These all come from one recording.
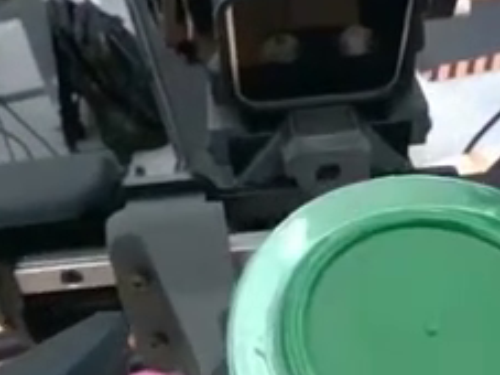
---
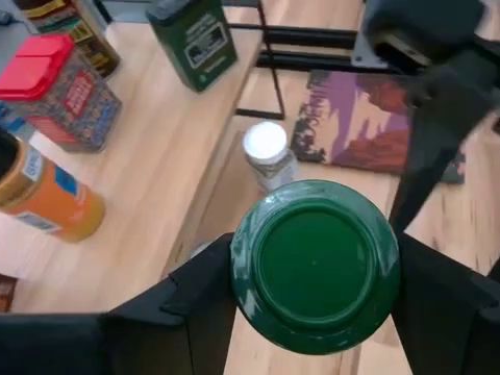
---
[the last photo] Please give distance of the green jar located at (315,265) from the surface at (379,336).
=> 30.3 cm.
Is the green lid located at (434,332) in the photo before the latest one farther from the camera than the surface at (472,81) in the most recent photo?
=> Nope.
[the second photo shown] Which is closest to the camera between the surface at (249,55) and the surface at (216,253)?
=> The surface at (216,253).
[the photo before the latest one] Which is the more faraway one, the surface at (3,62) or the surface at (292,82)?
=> The surface at (3,62).
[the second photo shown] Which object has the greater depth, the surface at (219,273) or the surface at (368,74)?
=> The surface at (368,74).
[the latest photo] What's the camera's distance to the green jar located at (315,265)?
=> 8.4 cm.
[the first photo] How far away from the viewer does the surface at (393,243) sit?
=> 7.8 cm.
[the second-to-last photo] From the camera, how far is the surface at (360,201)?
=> 8.1 cm.
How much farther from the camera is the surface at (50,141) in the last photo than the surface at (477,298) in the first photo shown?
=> 27.2 cm.
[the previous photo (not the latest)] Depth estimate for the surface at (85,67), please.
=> 206.7 cm.
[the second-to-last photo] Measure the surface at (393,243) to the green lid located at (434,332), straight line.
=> 1.1 cm.
